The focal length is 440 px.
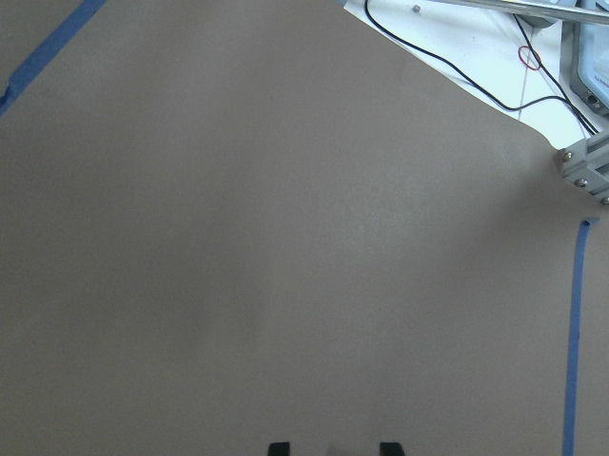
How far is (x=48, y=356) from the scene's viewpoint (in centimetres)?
19.9

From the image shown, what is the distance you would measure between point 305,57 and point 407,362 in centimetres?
22.0

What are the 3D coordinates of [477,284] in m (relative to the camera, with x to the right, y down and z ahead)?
(0.120, 0.038, 0.309)

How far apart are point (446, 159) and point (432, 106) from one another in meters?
0.047

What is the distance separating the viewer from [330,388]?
9.60 inches

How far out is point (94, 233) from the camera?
224 millimetres

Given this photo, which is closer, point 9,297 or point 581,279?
point 9,297

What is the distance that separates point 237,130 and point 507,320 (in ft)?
0.738

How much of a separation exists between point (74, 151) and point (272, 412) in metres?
0.172

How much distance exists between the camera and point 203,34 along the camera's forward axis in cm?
29.1

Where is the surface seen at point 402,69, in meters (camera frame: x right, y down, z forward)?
(0.078, -0.129, 0.354)

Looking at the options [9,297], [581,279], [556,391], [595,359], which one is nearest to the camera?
[9,297]

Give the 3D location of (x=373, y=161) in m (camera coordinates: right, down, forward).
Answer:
(0.048, -0.048, 0.311)

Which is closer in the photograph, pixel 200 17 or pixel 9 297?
pixel 9 297

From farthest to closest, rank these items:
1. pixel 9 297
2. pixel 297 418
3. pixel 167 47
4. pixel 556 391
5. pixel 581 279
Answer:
pixel 581 279
pixel 556 391
pixel 167 47
pixel 297 418
pixel 9 297

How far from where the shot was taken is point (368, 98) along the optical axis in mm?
330

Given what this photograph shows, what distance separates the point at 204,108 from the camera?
0.896ft

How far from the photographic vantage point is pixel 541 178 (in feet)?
1.234

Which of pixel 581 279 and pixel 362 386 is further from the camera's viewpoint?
pixel 581 279

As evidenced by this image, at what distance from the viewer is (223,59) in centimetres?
29.1

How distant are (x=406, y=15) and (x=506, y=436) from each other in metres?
0.489

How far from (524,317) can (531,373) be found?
0.126 ft

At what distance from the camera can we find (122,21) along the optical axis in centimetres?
27.2
